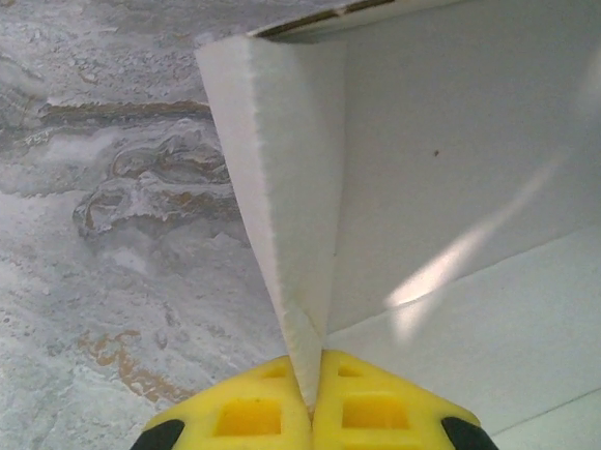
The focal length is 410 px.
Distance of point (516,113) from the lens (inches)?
approximately 5.7 inches

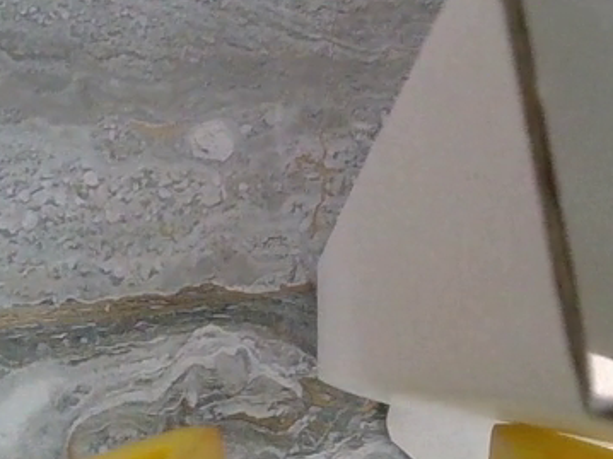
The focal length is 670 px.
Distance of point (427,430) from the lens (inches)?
approximately 6.6 inches

